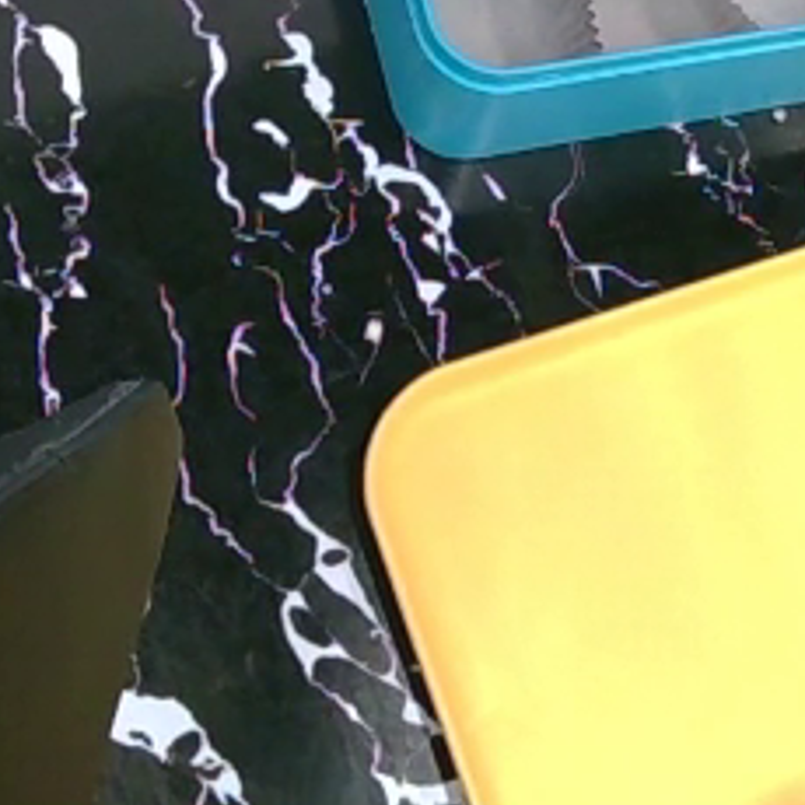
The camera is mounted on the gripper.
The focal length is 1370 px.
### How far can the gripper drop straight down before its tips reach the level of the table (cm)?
24.6

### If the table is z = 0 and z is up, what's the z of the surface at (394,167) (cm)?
0.0

